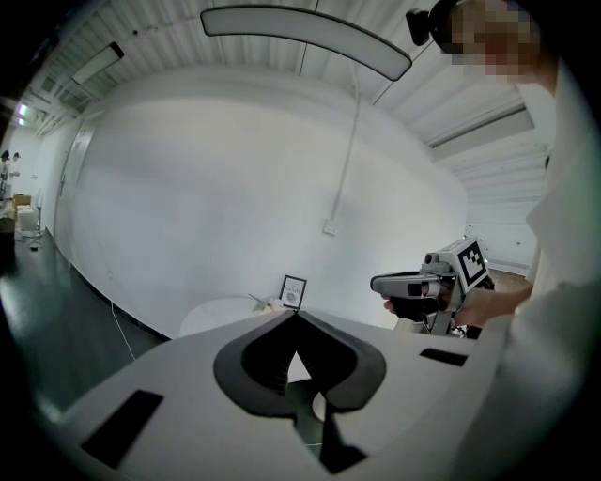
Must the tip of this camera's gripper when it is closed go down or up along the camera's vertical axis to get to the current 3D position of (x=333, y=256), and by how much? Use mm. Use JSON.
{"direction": "down", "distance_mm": 61}

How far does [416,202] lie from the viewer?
42.47 inches

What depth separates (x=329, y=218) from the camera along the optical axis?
0.949 metres

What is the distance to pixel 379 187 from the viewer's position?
1.002 m

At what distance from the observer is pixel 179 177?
765mm

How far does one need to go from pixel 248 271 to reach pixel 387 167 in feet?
4.450

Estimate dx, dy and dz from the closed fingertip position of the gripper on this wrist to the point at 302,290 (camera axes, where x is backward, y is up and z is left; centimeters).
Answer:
(-81.4, -28.6, -1.5)

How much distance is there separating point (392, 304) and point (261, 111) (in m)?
1.318

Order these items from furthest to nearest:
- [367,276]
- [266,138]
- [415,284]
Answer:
[367,276], [266,138], [415,284]

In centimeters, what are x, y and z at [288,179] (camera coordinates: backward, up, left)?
(-89.1, 40.0, 7.0)

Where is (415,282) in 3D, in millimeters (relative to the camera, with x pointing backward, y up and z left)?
(-175, -63, -176)

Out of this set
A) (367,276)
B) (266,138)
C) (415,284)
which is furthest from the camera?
(367,276)

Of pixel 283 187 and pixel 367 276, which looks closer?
pixel 283 187

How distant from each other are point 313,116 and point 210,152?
0.804 meters

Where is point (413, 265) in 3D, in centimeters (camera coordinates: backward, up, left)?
(-111.0, -23.3, -107.0)

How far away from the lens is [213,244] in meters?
0.839

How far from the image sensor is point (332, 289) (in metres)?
0.984

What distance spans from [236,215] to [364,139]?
3.810 feet

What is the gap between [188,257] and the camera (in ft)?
2.669

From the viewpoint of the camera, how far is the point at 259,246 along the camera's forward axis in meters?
0.888

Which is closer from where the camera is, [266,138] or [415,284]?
[415,284]

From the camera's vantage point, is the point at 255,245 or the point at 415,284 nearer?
the point at 415,284

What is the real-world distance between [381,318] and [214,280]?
1.406m

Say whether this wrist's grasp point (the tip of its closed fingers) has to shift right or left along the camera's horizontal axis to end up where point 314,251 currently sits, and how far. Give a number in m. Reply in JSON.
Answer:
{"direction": "right", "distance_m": 0.090}

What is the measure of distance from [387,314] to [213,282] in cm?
146.2

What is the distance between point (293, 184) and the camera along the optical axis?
897 mm

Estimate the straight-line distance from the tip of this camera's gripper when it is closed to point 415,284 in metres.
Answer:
0.180
